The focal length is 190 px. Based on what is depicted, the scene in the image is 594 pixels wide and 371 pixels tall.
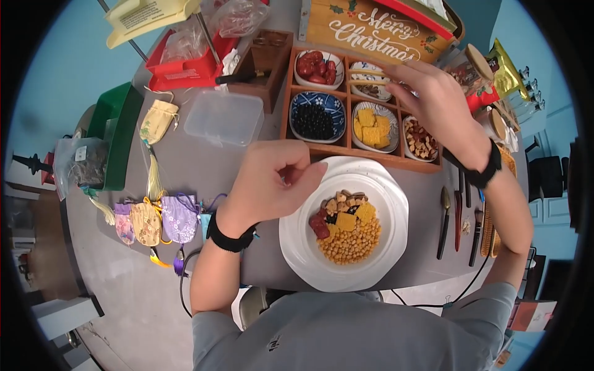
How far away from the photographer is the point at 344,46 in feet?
1.16

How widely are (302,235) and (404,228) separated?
0.18 meters

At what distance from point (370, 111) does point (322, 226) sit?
0.22 m

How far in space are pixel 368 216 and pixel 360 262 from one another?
0.08 m

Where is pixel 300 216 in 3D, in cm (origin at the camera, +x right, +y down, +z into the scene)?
(0.9, 4.7, 27.5)

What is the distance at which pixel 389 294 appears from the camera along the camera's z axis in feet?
3.41

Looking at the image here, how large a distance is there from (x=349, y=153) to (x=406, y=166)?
0.363 ft

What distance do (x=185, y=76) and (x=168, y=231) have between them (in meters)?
0.32

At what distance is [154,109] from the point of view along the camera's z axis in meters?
0.30

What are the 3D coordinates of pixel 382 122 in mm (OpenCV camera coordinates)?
(162, -115, 309)

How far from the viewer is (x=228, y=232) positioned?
0.21m

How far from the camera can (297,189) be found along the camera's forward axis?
183mm

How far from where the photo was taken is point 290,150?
0.18 meters

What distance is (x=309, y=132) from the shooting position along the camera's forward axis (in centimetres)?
30.7

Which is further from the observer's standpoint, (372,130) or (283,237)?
(372,130)

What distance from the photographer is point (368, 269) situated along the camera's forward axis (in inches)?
10.77

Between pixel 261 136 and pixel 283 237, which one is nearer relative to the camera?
pixel 283 237

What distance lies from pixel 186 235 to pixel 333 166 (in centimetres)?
28.1

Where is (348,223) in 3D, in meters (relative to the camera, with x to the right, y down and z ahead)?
(0.089, 0.064, 0.301)

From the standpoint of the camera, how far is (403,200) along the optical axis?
28.6 cm
